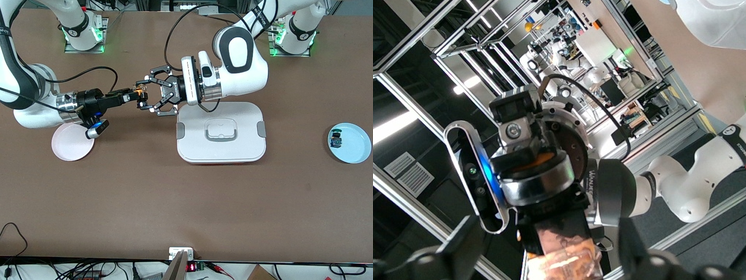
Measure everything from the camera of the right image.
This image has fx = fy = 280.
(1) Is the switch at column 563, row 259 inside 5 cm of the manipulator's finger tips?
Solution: nope
